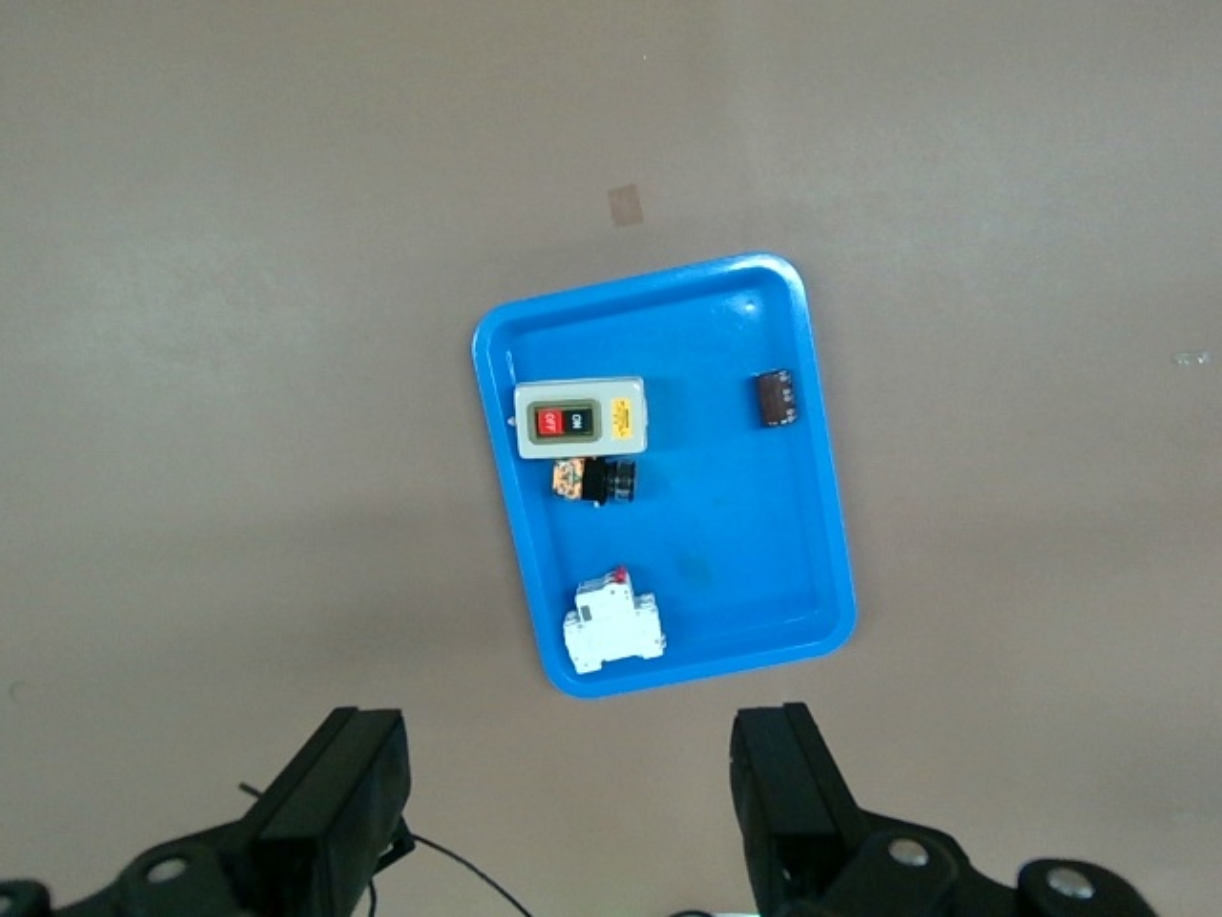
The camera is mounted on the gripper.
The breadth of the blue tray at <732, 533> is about 10.3 in.
